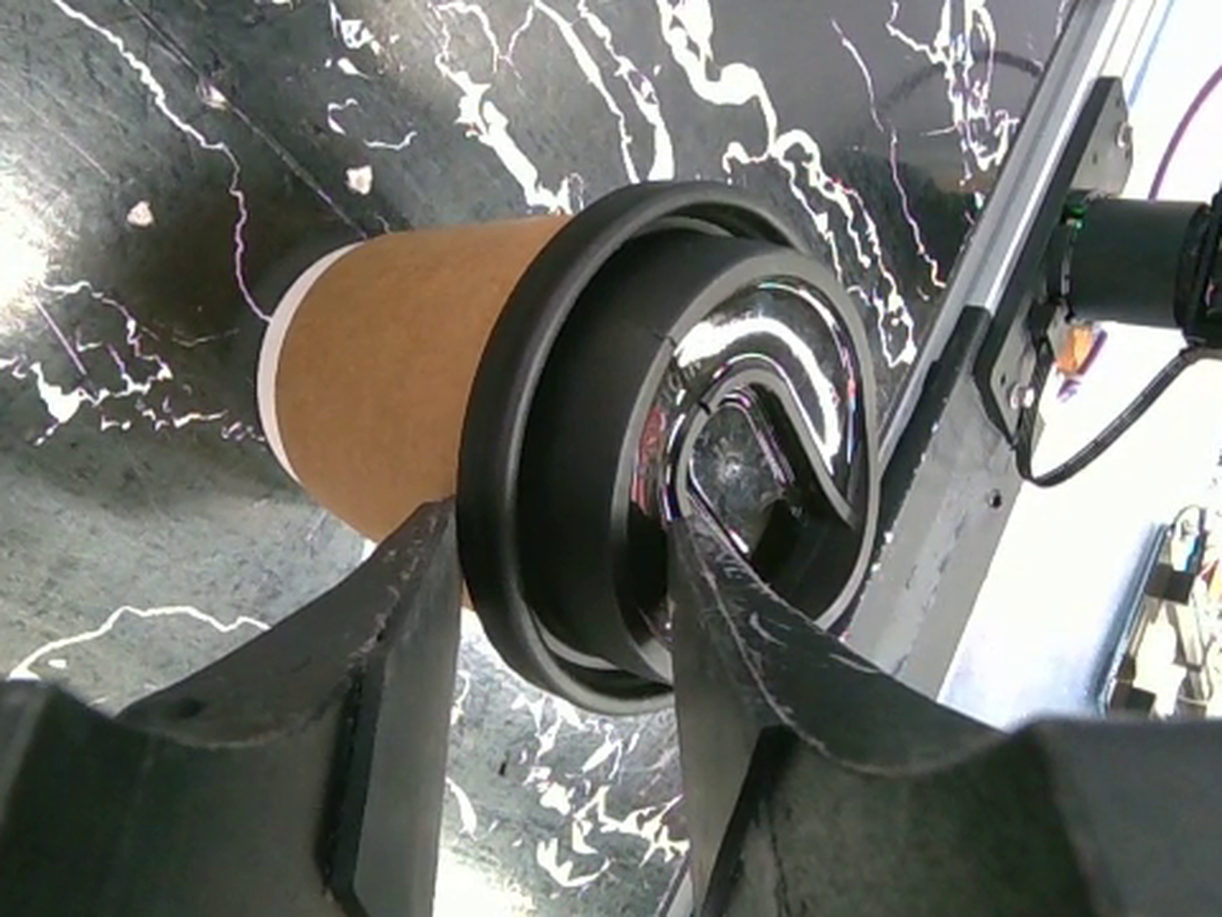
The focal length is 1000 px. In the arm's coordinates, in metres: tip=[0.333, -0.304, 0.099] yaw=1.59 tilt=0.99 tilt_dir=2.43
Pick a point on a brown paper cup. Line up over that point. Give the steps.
Brown paper cup: at (378, 334)
Spot straight below the gripper: (568, 535)
Offset right in the picture ≈ -0.003 m
Offset up in the picture ≈ 0.027 m
Picture right, in the arm's axes = (cos(yaw), sin(yaw)) = (cos(1.59), sin(1.59)) = (-0.019, 1.000)
Picture up, in the arm's axes = (-sin(yaw), cos(yaw)) = (-1.000, -0.019)
Move = offset right * picture right + offset up * picture up = -0.003 * (-0.019, 1.000) + 0.027 * (-1.000, -0.019) = (-0.027, -0.004) m
Goal = tip + move = (0.333, -0.304) + (-0.027, -0.004) = (0.306, -0.308) m
Distance to move = sqrt((-0.027)^2 + (-0.004)^2) = 0.027 m
Lined up before moving (within 0.02 m)? 0.027 >= 0.02, so no
